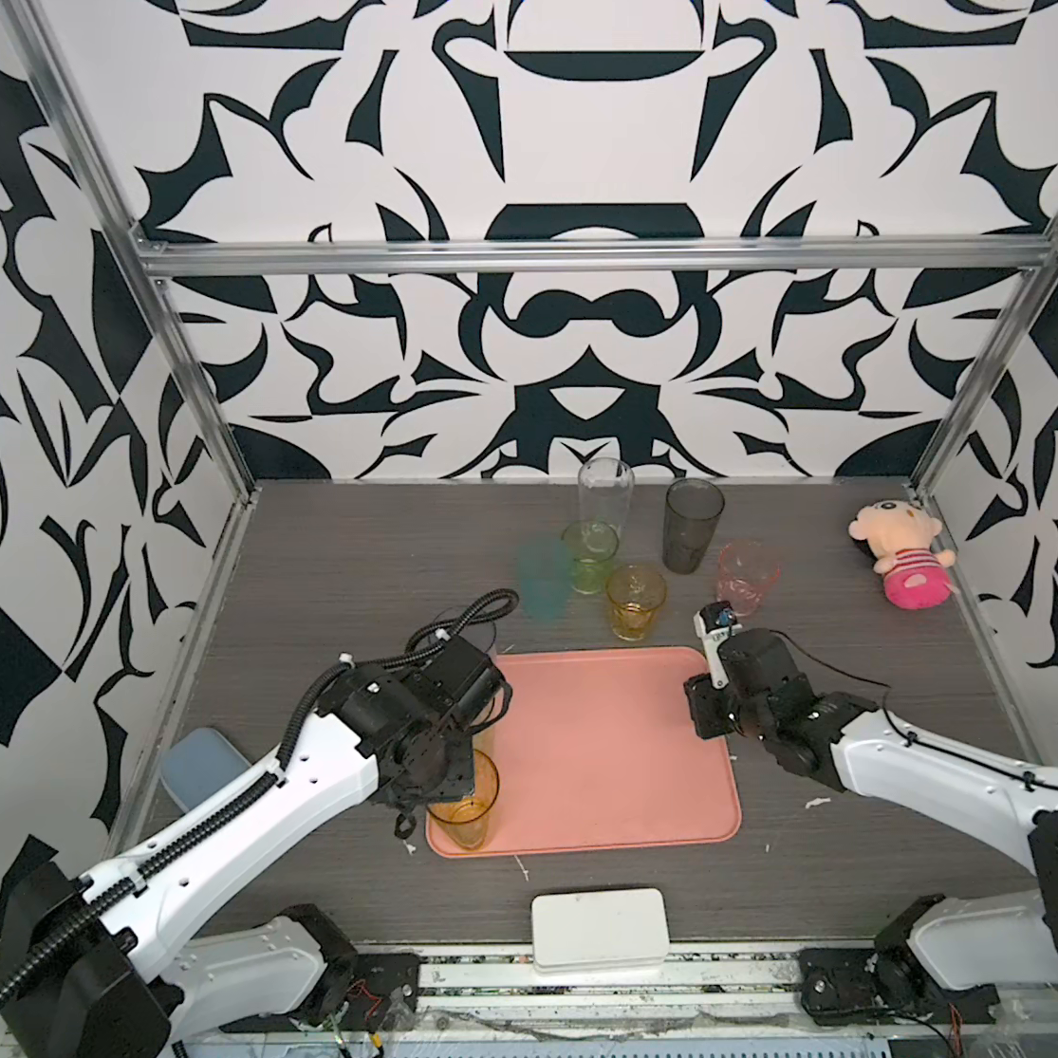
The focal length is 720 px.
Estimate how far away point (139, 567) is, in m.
1.00
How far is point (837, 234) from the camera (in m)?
0.96
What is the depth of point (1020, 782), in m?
0.50
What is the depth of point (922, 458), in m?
1.26
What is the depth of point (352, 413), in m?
1.19
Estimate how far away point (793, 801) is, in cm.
88.8
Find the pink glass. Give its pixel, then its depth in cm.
(744, 579), 110.6 cm
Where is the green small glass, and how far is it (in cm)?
(590, 547), 113.1 cm
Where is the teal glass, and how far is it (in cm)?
(547, 590), 107.5 cm
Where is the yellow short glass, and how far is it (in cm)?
(632, 593), 103.4 cm
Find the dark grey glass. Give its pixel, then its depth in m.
(690, 519), 1.048 m
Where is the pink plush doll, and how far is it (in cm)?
(916, 575), 103.3 cm
